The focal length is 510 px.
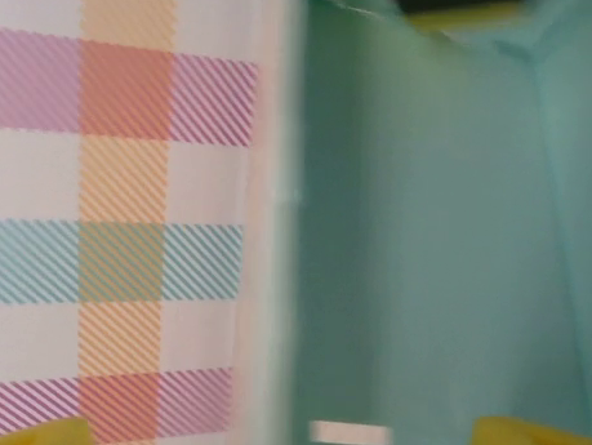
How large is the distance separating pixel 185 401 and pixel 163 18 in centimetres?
42.4

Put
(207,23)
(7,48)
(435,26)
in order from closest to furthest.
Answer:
(435,26) → (7,48) → (207,23)

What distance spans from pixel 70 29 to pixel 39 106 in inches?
3.08

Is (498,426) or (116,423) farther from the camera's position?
(116,423)

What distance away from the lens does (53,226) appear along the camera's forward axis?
50.1 cm

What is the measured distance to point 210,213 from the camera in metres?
0.56

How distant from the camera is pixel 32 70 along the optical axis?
0.47 m

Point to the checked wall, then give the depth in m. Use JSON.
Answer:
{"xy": [65, 200], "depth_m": 0.501}

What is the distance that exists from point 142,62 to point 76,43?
62 millimetres

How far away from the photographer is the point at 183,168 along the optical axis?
1.769 feet

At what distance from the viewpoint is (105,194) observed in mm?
514

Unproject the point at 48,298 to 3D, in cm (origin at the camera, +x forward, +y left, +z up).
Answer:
(51.2, 25.8, -7.9)

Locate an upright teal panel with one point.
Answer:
(439, 265)

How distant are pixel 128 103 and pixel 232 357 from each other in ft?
1.00

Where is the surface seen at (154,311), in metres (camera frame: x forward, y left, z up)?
(0.556, 0.159, -0.100)

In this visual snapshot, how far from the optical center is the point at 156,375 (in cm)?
57.0

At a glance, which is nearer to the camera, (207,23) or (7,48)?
(7,48)

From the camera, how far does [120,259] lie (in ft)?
1.75

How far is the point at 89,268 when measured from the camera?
522mm
